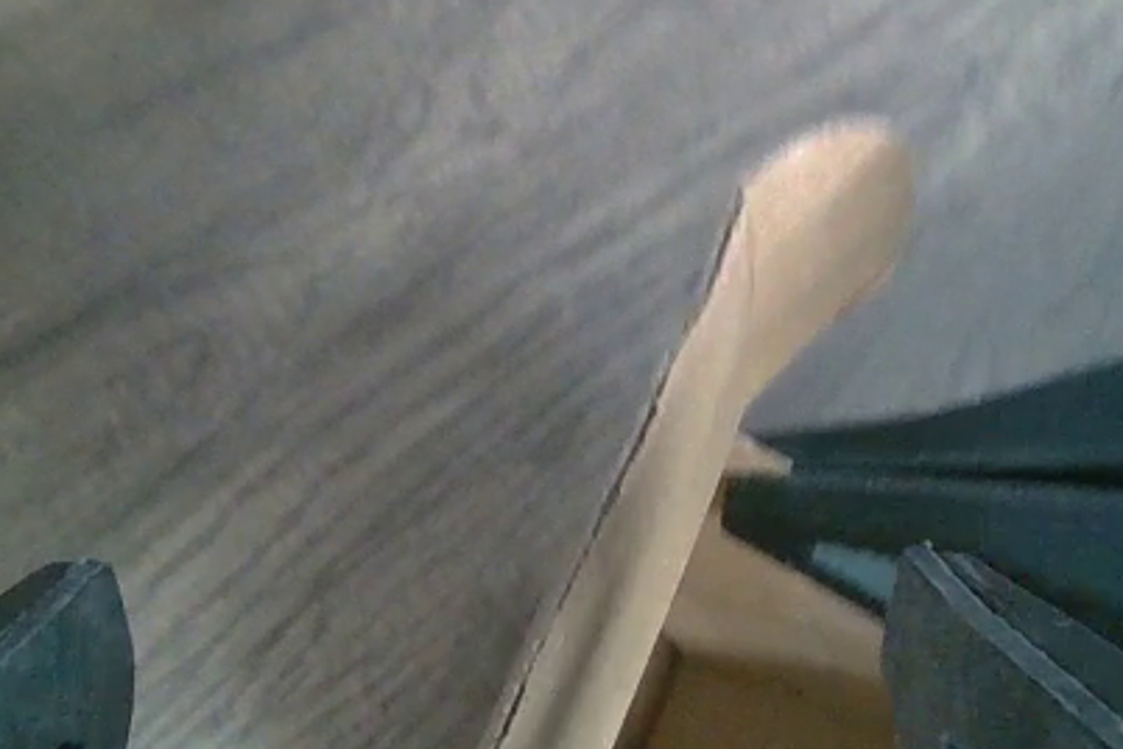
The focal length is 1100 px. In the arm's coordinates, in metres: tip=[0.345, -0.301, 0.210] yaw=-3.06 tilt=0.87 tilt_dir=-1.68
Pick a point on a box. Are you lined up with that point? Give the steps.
Box: pixel (694, 730)
Where the gripper would land if it went straight down: (341, 676)
Offset right in the picture: about 0.090 m
Offset up in the picture: about -0.013 m
Picture right, in the arm's axes = (cos(yaw), sin(yaw)) = (cos(-3.06), sin(-3.06)) = (-0.997, -0.082)
Picture up, in the arm's axes = (-sin(yaw), cos(yaw)) = (0.082, -0.997)
Move = offset right * picture right + offset up * picture up = 0.090 * (-0.997, -0.082) + (-0.013) * (0.082, -0.997) = (-0.091, 0.006) m
New position = tip + move = (0.345, -0.301) + (-0.091, 0.006) = (0.254, -0.295) m
Length of the move = sqrt((-0.091)^2 + 0.006^2) = 0.091 m
Lined up (within 0.02 m)? 0.091 >= 0.02, so no
